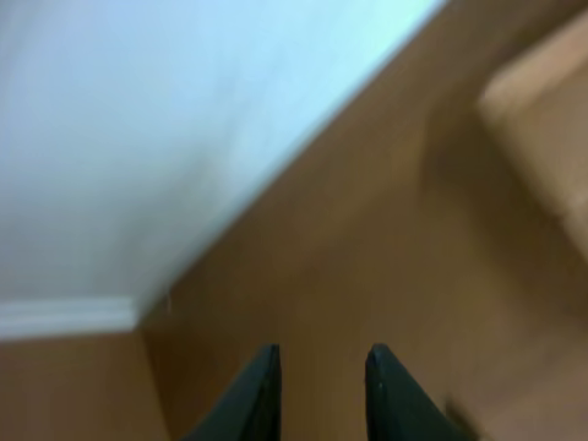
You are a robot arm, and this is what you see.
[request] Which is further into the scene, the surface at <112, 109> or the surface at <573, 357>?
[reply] surface at <112, 109>
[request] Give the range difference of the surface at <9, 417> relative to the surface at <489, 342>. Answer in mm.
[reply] 200
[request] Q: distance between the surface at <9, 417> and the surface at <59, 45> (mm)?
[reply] 531
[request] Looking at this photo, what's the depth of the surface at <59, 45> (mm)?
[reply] 372
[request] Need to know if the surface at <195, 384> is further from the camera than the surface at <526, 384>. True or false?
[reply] True.
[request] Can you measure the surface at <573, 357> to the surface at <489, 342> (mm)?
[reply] 77
